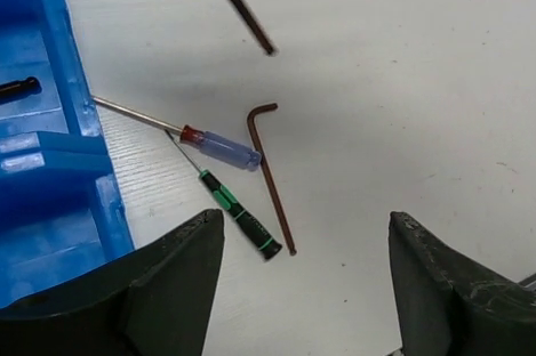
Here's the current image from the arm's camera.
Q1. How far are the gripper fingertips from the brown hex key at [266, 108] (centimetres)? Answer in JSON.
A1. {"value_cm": 30.3}

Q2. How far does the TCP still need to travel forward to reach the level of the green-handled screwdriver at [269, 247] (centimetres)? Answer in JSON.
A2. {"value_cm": 12.0}

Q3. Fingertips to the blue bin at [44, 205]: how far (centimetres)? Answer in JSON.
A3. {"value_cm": 28.4}

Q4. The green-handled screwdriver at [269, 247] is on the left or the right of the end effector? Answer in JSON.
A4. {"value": "left"}

